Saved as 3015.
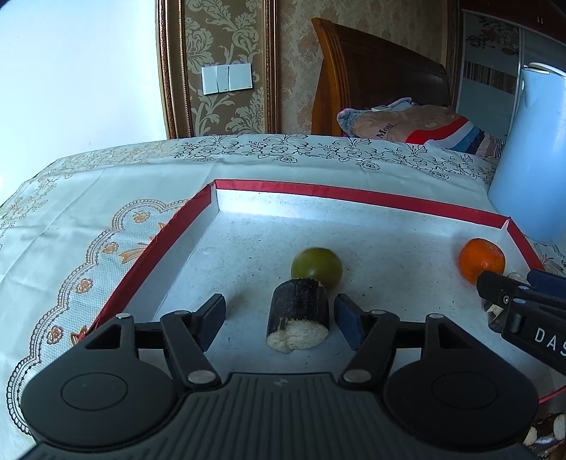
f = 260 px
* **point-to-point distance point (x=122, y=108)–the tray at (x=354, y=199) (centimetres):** 70
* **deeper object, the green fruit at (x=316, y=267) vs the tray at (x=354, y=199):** tray
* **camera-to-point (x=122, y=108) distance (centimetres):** 59
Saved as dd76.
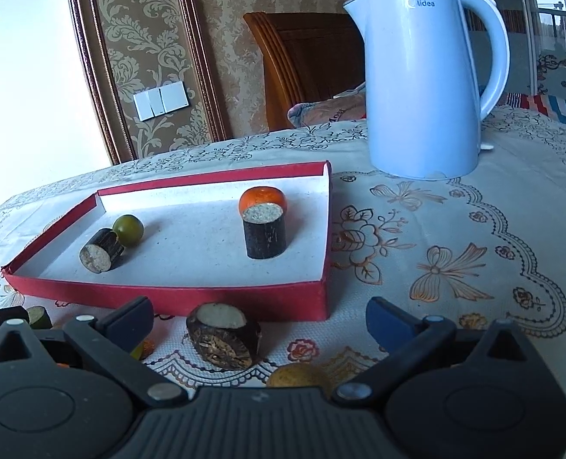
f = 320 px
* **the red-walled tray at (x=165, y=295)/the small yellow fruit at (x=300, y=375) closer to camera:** small yellow fruit
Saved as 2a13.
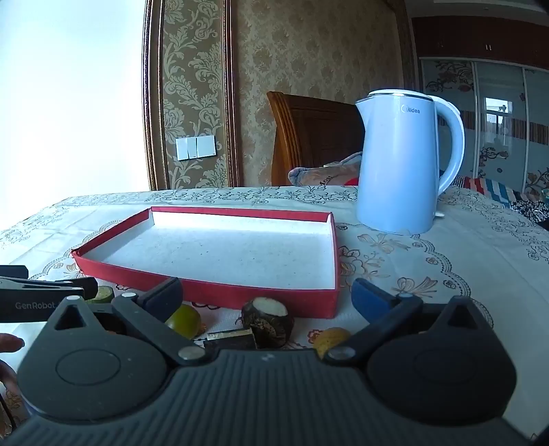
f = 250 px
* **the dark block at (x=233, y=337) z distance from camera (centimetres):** 16
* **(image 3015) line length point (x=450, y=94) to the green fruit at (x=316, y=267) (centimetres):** 301
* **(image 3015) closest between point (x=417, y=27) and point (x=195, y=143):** point (x=195, y=143)
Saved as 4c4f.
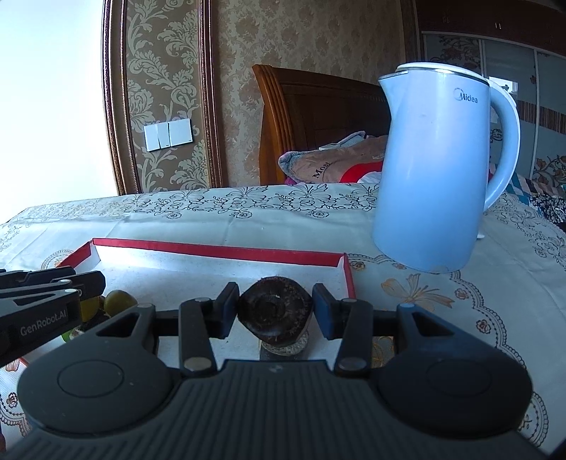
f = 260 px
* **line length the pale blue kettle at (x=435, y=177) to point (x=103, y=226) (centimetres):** 50
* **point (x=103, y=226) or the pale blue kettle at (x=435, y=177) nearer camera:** pale blue kettle at (x=435, y=177)
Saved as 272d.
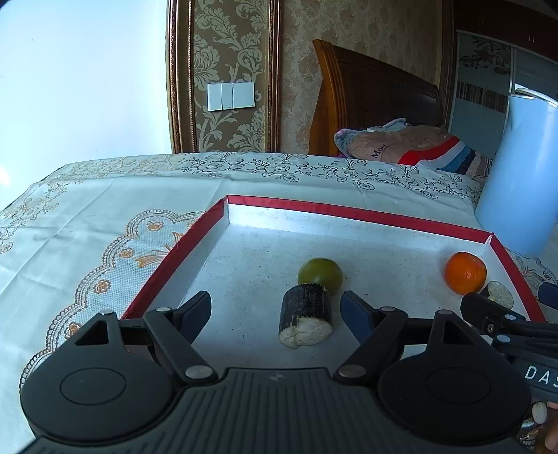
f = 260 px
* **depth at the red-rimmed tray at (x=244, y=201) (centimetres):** 27
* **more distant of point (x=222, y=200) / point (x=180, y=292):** point (x=222, y=200)
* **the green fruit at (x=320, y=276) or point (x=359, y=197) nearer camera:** green fruit at (x=320, y=276)
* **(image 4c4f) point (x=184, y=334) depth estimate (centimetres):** 7
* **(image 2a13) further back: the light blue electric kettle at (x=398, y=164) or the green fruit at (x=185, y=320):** light blue electric kettle
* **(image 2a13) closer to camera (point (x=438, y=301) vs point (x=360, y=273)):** point (x=438, y=301)
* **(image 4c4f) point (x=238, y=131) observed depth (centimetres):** 107
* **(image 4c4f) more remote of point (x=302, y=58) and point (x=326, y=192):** point (x=302, y=58)
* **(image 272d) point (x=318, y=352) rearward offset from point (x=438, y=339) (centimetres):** 9
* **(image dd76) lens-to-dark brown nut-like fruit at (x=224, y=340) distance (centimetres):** 15
